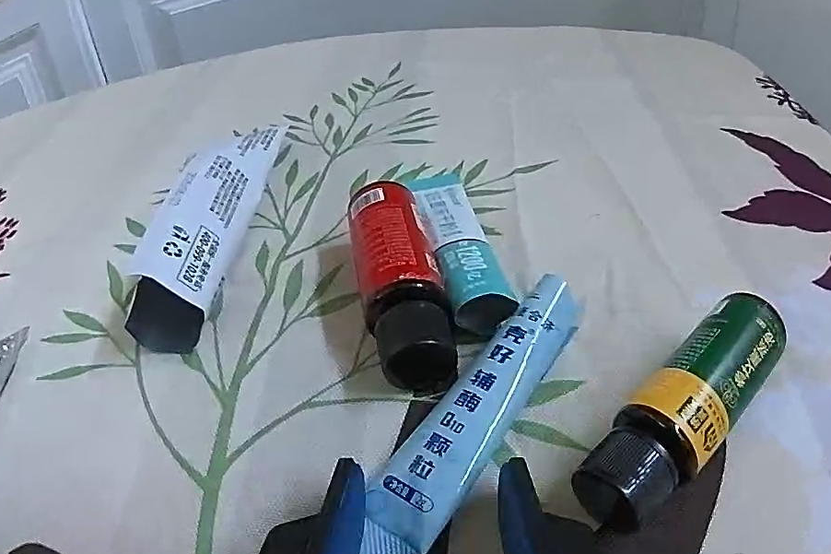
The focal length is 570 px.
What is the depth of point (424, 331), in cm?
13.8
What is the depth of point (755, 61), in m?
0.603
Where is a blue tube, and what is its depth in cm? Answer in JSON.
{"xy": [417, 491], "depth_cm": 11.9}
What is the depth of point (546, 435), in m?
0.137
